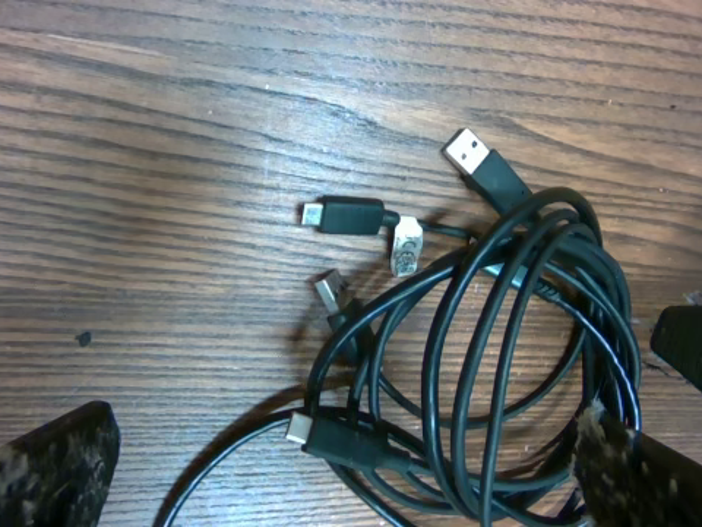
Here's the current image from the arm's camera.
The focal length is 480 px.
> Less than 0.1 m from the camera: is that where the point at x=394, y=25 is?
no
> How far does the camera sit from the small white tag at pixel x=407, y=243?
0.166 m
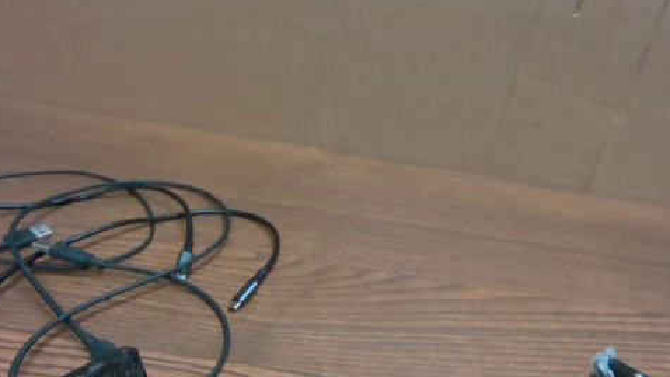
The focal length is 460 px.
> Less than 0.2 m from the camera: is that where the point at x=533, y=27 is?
no
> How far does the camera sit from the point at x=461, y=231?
0.476 m
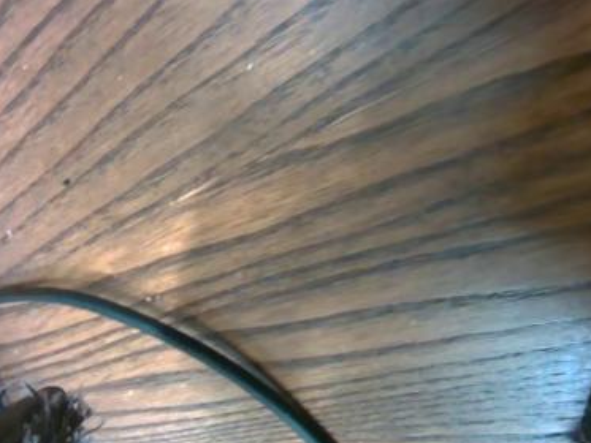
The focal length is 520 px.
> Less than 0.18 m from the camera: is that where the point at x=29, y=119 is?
yes
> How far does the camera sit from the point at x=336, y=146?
0.093 m
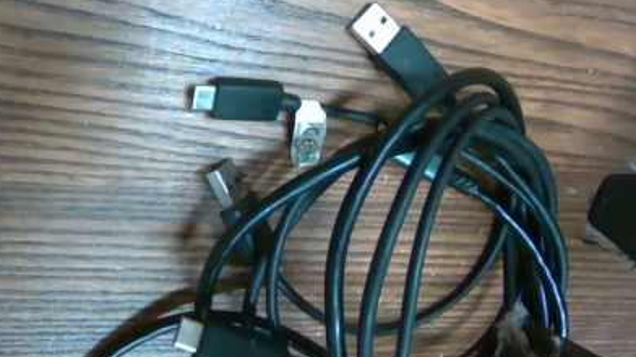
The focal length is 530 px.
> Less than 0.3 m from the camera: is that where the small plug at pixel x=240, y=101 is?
yes
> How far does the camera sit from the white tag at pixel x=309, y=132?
0.167 m
